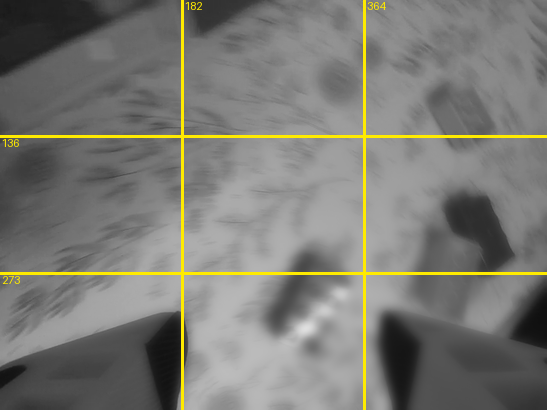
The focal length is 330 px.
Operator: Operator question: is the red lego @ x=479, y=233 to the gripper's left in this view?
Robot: No
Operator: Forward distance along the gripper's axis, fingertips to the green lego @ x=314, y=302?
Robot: Approximately 106 millimeters
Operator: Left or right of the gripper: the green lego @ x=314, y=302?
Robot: Right
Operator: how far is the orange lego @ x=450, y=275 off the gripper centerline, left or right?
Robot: 134 millimeters to the right
